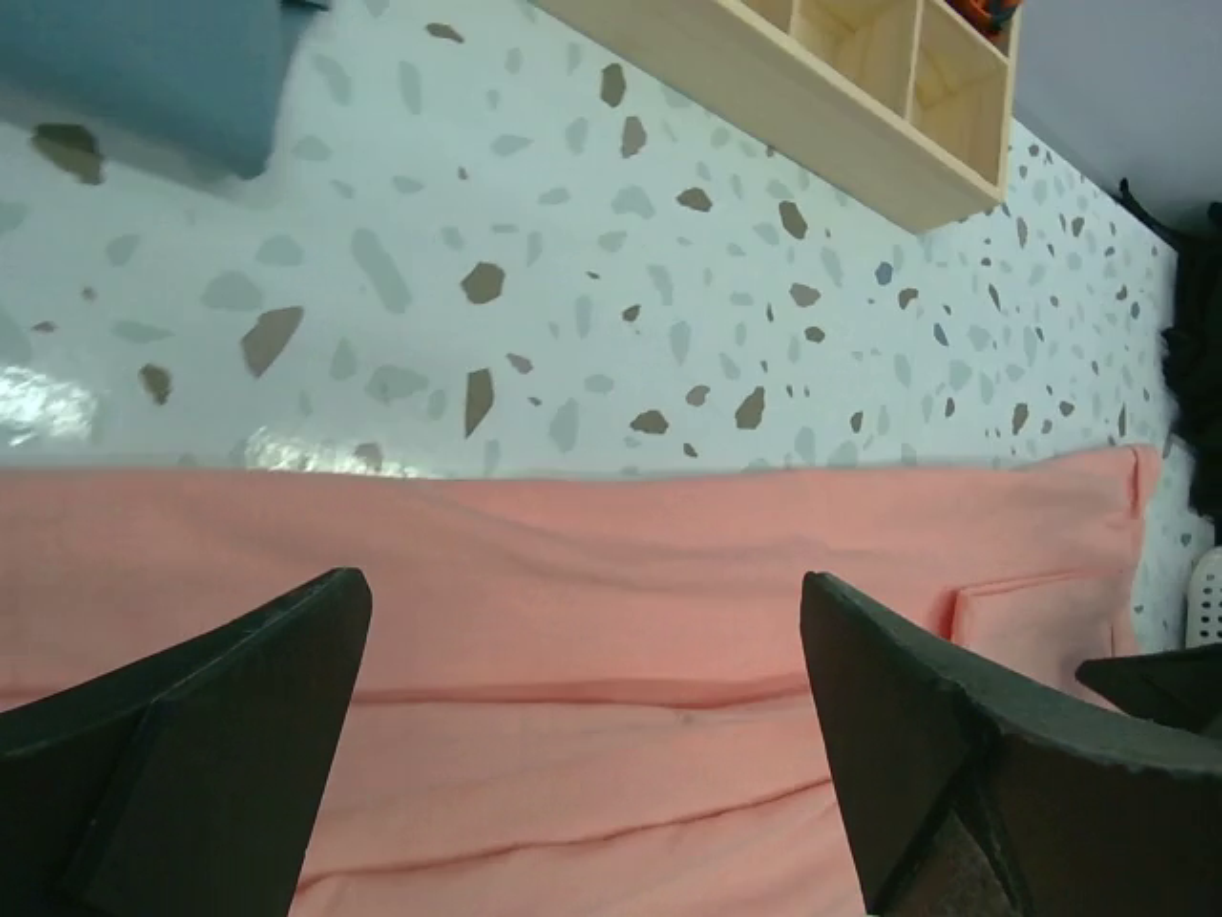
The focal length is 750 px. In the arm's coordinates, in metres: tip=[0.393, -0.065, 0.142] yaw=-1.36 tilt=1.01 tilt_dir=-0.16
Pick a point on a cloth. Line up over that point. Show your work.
Cloth: at (583, 726)
Going straight down, the gripper lands at: (403, 555)
Offset right in the picture ≈ 0.073 m
Offset up in the picture ≈ -0.070 m
Picture right, in the arm's axes = (cos(yaw), sin(yaw)) = (cos(-1.36), sin(-1.36)) = (0.209, -0.978)
Picture up, in the arm's axes = (-sin(yaw), cos(yaw)) = (0.978, 0.209)
Move = offset right · picture right + offset up · picture up = 0.073 · (0.209, -0.978) + (-0.070) · (0.978, 0.209) = (-0.053, -0.086) m
New position = tip + move = (0.393, -0.065) + (-0.053, -0.086) = (0.340, -0.151) m
Distance to move = √((-0.053)² + (-0.086)²) = 0.101 m
Lined up before the move (within 0.02 m)? 0.101 ≥ 0.02, so no
